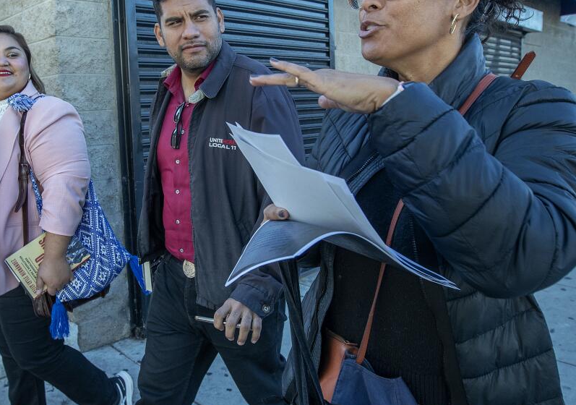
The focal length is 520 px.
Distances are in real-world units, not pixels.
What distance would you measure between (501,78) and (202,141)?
118 cm

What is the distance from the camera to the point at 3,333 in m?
2.39

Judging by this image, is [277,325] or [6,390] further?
[6,390]

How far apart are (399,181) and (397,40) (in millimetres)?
500

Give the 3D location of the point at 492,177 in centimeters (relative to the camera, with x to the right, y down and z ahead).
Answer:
(34, -4, 86)

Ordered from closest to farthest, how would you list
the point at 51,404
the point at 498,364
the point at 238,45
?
the point at 498,364, the point at 51,404, the point at 238,45

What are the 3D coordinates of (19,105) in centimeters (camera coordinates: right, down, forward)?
(-114, -41, 218)

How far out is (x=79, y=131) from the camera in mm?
2273

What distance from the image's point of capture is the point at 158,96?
2.29 m

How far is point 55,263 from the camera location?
7.06ft

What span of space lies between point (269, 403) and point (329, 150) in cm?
111

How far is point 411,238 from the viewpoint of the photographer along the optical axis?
1.17 m

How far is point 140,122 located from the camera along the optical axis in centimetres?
343

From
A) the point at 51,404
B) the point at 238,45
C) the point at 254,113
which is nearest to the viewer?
the point at 254,113

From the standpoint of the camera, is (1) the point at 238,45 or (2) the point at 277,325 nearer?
(2) the point at 277,325

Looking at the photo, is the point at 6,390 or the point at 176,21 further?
the point at 6,390

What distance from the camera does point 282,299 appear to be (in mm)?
2100

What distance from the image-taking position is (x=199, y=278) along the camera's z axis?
2.02 meters

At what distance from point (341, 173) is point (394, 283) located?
1.02ft

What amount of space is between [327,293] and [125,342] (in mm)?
2588

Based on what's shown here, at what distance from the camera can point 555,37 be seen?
11145 mm

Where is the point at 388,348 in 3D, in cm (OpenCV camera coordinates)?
(24, 35, 128)

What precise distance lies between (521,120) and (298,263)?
84 cm
